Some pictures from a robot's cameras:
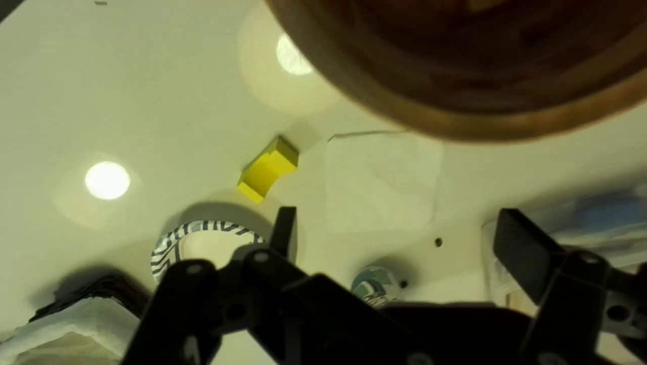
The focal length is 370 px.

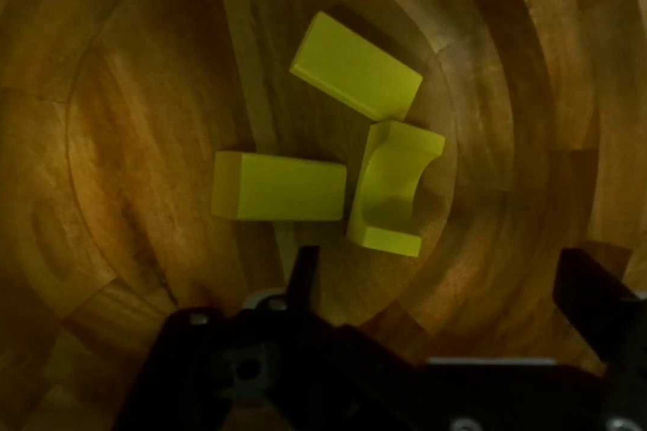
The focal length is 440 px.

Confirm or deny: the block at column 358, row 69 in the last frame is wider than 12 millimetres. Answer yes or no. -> yes
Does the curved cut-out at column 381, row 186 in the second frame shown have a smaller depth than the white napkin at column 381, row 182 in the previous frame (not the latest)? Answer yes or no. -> yes
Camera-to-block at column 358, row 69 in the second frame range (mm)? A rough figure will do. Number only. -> 207
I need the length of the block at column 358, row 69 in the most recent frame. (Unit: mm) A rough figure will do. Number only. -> 60
